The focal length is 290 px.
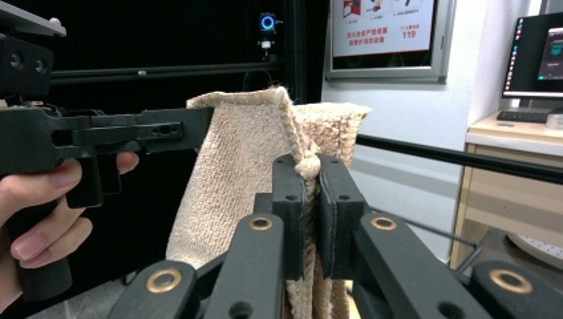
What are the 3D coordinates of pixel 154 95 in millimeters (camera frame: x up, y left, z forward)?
(259, 509, 1160)

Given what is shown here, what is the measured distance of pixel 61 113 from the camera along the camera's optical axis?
17.4 centimetres

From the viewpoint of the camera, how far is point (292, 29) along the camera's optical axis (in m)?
1.298

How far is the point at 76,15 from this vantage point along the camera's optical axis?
911 millimetres

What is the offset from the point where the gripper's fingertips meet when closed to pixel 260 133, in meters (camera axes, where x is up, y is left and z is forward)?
(0.019, 0.018, 0.027)

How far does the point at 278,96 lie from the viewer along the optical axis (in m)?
0.111

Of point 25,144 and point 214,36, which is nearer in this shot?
point 25,144

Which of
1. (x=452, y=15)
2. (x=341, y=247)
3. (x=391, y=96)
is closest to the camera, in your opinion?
(x=341, y=247)

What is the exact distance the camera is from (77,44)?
0.932 m

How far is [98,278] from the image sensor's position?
1.314 metres

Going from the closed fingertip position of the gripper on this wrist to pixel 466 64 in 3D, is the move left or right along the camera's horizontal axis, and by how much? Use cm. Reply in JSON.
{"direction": "right", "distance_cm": 71.5}

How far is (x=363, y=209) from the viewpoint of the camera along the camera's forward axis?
0.253 ft

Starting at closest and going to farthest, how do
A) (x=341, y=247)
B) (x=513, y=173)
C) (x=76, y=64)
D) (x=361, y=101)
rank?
(x=341, y=247), (x=513, y=173), (x=76, y=64), (x=361, y=101)

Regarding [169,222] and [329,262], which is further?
[169,222]

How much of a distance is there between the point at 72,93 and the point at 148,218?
65.3cm

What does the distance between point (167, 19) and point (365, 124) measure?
1.030 m

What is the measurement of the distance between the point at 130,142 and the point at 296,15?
129.1 centimetres

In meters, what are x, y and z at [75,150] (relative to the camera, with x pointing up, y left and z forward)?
(0.004, 0.102, 0.142)

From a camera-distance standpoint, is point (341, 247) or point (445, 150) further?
point (445, 150)

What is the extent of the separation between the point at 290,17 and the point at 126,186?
41.39 inches

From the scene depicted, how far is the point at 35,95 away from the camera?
0.566 feet

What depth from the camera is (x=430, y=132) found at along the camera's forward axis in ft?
4.190

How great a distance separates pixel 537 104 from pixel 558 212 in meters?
0.688

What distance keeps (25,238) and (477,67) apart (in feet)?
4.493

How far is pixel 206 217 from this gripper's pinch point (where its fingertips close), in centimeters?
8.0

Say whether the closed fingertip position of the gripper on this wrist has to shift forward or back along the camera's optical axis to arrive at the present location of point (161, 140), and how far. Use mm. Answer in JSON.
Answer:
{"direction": "forward", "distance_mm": 51}

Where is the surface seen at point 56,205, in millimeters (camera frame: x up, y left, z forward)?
(-27, 129, 165)
